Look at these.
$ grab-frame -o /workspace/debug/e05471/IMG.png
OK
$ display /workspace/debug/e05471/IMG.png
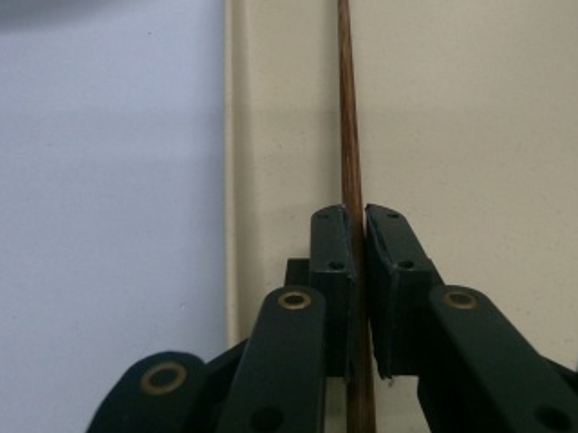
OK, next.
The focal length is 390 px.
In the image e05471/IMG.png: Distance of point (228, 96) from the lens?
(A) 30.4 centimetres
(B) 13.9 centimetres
B
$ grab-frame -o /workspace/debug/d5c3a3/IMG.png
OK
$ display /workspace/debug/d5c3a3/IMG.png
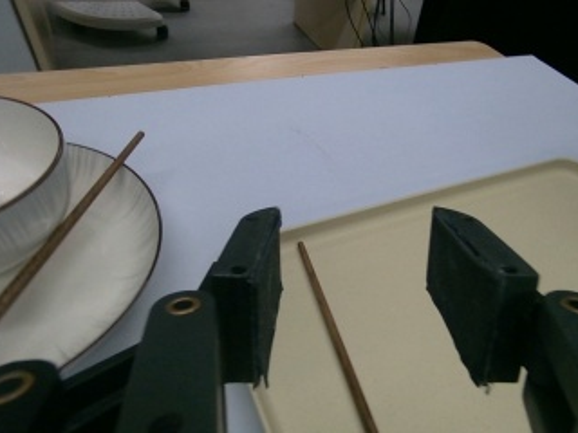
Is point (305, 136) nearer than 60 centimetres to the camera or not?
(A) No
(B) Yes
B
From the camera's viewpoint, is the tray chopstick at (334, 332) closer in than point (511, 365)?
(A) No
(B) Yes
A
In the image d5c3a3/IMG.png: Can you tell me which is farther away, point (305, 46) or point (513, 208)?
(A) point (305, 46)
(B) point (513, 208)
A
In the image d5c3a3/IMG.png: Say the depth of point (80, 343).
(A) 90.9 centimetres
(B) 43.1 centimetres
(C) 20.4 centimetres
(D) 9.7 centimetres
C
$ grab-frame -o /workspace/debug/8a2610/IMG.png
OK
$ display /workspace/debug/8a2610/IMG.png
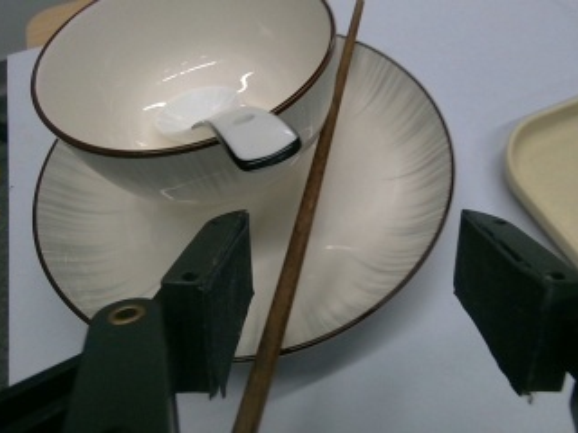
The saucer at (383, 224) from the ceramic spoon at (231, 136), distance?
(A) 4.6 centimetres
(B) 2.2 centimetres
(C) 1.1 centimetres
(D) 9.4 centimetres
D
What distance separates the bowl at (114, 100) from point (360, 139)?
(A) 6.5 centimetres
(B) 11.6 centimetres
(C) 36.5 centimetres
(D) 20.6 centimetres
B
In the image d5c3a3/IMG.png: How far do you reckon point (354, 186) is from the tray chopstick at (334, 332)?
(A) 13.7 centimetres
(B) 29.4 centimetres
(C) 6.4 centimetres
A
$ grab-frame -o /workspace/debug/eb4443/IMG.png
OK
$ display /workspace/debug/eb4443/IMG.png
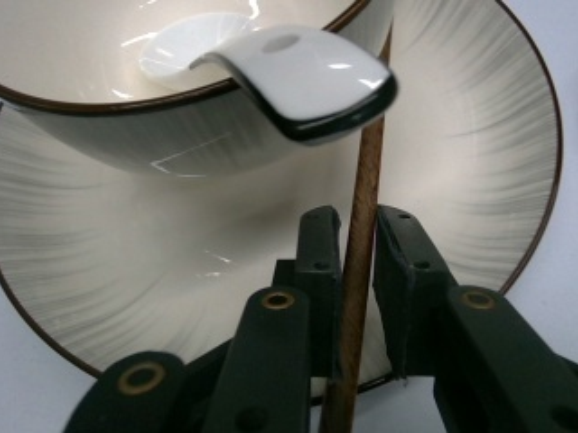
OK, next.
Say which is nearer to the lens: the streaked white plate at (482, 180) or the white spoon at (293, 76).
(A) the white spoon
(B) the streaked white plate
A
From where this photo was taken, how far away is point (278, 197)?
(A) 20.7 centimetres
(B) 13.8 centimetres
B
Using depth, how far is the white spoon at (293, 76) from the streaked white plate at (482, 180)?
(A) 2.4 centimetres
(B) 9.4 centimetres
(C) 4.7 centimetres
B
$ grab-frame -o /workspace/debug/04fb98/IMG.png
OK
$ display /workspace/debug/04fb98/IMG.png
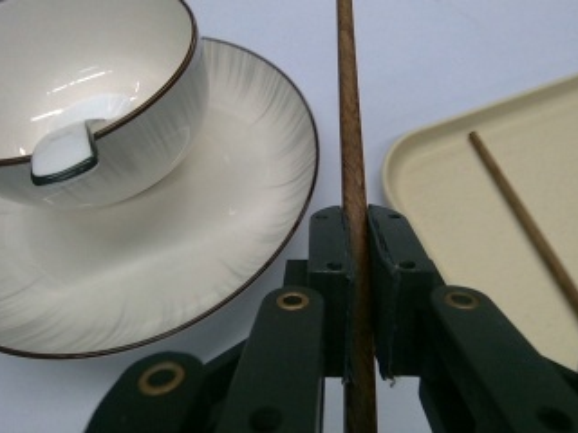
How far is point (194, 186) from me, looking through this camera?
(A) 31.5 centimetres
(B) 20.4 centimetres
B
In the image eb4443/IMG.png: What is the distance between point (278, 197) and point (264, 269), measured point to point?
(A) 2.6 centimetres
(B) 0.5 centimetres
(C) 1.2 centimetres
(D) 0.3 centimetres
A
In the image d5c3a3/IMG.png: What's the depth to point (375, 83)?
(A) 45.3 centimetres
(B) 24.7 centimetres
A
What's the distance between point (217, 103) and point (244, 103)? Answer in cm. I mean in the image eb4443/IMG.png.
0.5 centimetres
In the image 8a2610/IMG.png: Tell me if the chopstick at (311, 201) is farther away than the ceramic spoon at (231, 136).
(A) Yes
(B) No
A
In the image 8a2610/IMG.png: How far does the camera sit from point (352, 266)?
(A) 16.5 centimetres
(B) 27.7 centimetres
A
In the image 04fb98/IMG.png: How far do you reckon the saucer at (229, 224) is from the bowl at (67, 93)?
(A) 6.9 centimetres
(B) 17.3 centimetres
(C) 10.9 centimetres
C
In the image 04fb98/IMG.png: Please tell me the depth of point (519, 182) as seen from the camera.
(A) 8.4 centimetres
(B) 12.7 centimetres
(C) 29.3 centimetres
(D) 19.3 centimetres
D
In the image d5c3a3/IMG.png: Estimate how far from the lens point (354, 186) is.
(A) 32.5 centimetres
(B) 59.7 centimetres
A
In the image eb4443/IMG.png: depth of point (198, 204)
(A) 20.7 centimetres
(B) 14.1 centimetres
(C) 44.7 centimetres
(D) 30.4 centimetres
B
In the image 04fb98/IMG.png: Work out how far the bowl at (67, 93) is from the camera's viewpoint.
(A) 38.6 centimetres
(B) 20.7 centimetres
B
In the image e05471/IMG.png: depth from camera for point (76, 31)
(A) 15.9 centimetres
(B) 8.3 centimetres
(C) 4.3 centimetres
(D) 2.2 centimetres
A
